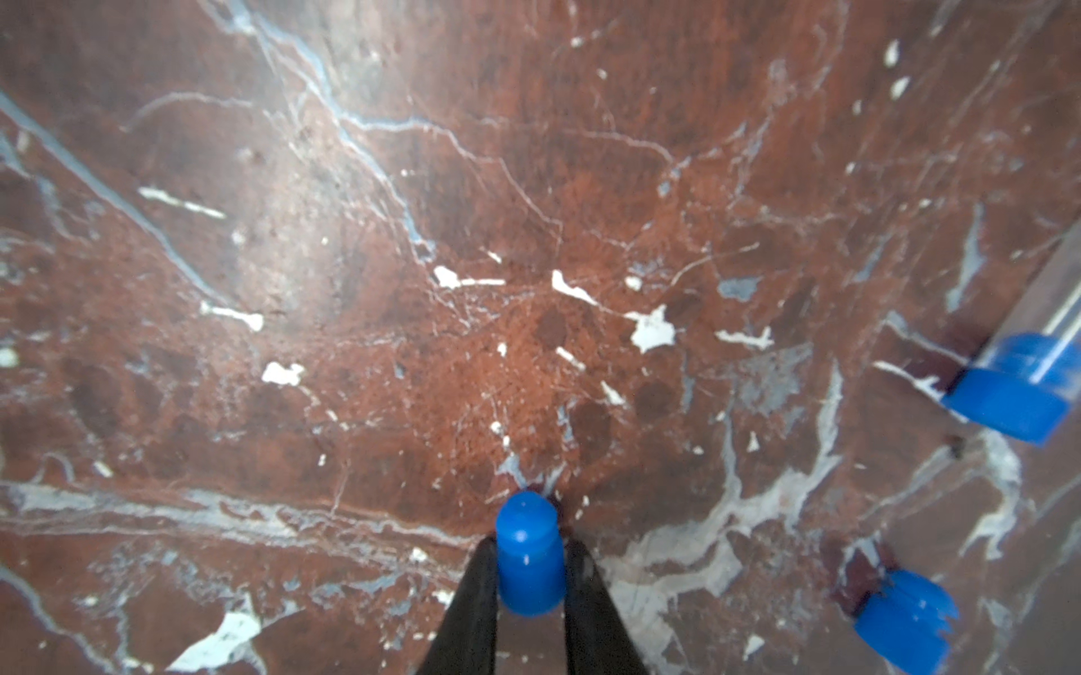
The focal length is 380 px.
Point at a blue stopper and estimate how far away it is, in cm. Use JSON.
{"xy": [527, 521], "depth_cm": 8.5}
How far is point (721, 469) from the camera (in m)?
0.095
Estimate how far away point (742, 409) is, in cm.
9.1
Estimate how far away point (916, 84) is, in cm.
7.6
